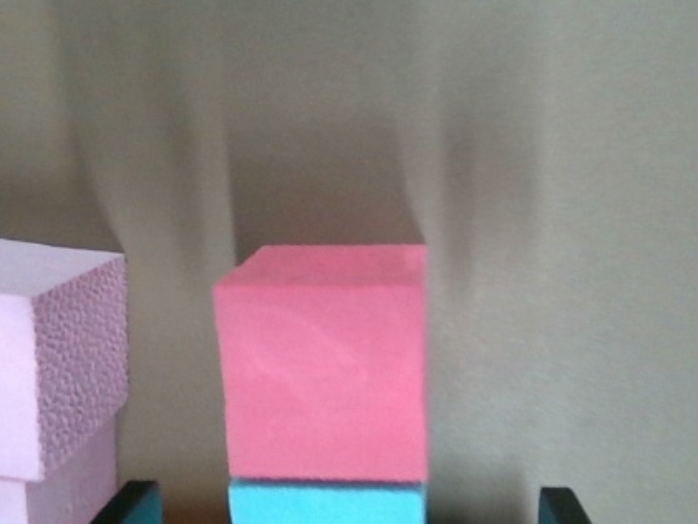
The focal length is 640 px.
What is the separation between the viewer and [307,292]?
0.576ft

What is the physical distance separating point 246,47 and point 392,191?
0.069 meters

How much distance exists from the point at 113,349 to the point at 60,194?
0.060 m

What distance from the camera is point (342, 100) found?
0.221 metres

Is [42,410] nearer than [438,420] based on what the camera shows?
Yes

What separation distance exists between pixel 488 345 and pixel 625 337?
0.163ft

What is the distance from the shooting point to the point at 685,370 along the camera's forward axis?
0.741 ft

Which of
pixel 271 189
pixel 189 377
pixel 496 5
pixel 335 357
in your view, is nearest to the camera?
pixel 335 357

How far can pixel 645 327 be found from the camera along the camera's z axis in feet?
0.736

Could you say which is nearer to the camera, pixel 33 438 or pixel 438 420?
pixel 33 438

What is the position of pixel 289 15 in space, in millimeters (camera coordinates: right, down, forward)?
(-20, -82, 218)

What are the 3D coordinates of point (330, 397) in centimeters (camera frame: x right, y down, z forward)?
(-0.5, 3.8, 18.1)

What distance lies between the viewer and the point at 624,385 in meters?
0.230

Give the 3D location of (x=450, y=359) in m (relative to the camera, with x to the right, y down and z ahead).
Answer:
(0.038, 0.036, 0.237)

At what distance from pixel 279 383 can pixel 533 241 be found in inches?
4.04

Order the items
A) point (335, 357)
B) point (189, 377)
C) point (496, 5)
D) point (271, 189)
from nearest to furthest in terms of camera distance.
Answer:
point (335, 357) < point (496, 5) < point (271, 189) < point (189, 377)

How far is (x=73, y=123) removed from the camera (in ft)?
0.772

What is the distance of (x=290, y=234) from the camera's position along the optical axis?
234mm

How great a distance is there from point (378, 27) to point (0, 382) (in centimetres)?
16.1

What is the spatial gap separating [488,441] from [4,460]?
0.538ft

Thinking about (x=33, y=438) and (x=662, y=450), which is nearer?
(x=33, y=438)

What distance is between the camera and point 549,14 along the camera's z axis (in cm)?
20.7

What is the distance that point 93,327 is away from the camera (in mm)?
224
